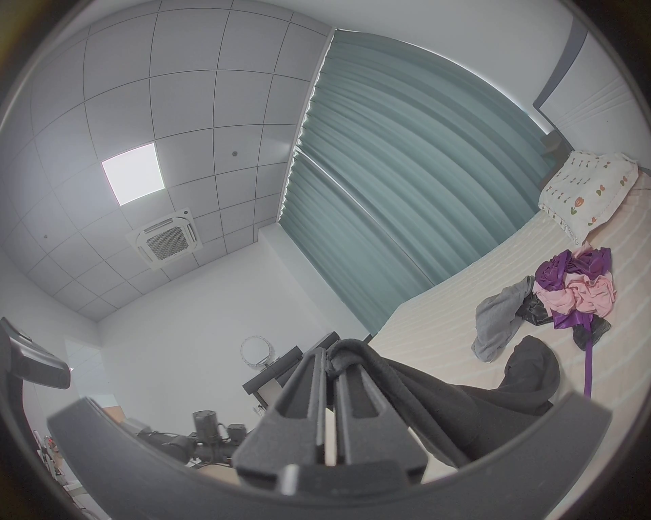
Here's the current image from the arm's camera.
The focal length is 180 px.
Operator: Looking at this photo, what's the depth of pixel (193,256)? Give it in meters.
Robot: 2.58 m
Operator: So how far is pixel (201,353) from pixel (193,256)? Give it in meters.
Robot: 1.62 m
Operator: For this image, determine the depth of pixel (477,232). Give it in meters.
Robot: 1.21 m
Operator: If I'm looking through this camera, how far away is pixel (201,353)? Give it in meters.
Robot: 2.24 m
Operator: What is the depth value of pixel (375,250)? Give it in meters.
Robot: 2.13 m
